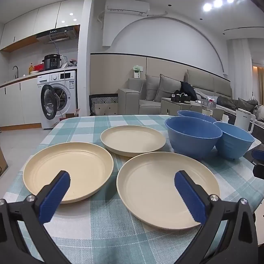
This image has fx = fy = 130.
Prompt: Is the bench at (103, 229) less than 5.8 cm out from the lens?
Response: No

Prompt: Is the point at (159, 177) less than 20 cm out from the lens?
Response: No

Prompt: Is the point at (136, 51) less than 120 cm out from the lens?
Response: No

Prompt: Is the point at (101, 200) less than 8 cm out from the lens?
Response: No

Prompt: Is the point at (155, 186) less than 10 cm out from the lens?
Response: No

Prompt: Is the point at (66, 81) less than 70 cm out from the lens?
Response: No

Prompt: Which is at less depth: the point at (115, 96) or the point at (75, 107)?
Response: The point at (75, 107)

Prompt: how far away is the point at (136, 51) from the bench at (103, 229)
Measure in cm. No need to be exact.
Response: Approximately 250 cm

